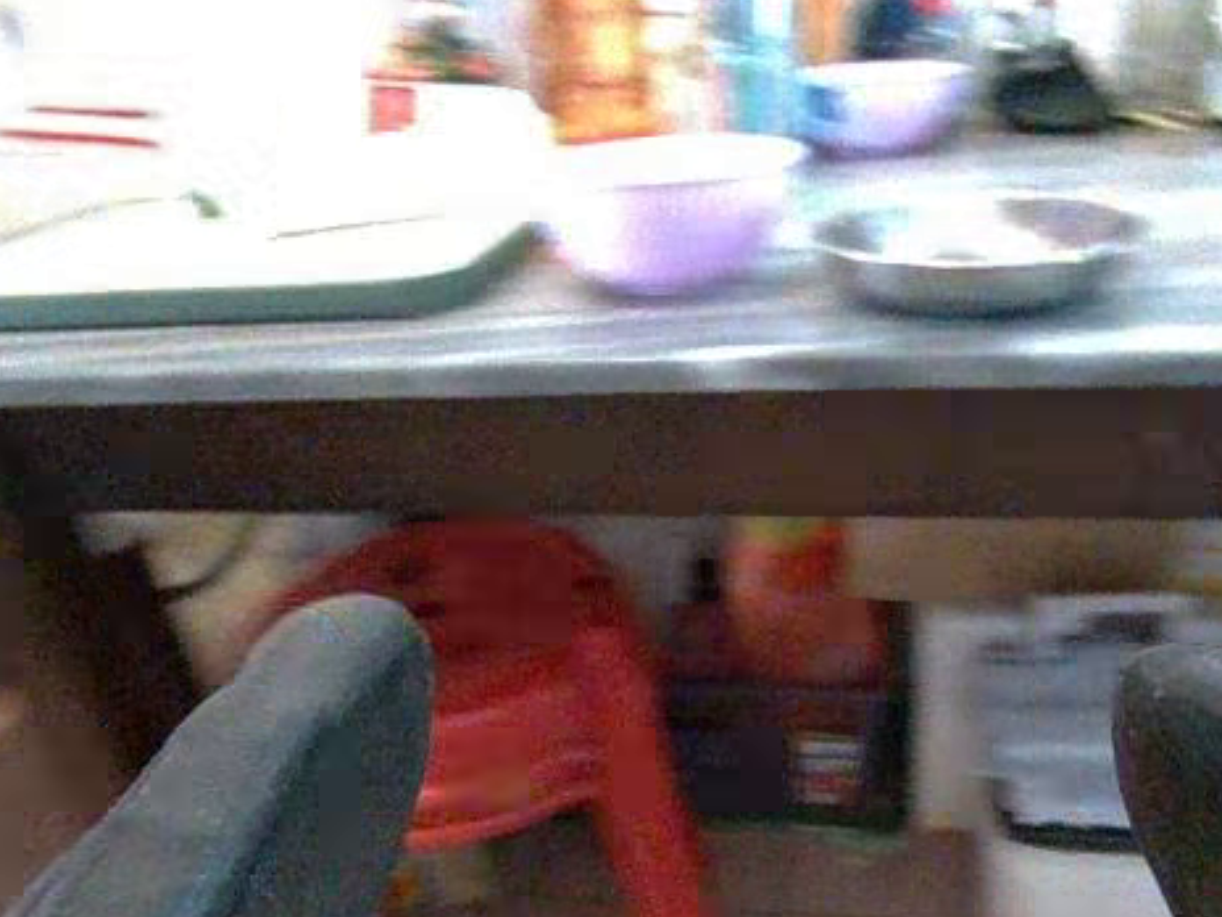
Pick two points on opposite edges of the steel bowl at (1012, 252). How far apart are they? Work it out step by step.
Actual span: about 14.5 cm
Opposite edges: (834, 270), (1138, 240)
Apparent span = sqrt((1138 - 834)^2 + (270 - 240)^2) = 305 px
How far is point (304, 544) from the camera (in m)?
1.05
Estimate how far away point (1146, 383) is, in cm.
43.4
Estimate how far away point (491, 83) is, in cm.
95.0
